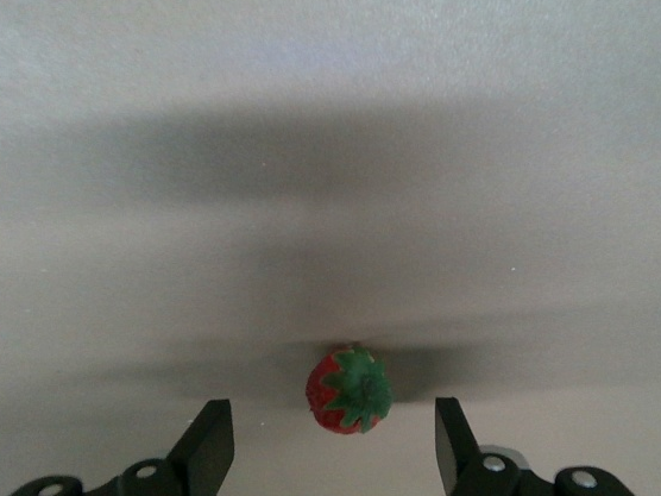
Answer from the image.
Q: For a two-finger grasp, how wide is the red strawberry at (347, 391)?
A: 29 millimetres
